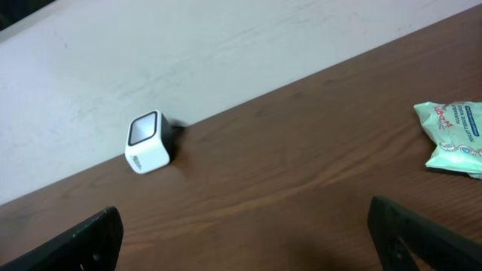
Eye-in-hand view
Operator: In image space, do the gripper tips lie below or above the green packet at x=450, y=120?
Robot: below
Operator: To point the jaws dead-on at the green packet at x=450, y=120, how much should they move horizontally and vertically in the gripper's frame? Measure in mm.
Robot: 239 millimetres to the right and 29 millimetres down
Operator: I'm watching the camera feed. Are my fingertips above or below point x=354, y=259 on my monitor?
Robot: above
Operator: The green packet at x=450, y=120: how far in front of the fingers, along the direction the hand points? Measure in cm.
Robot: about 18.7 centimetres
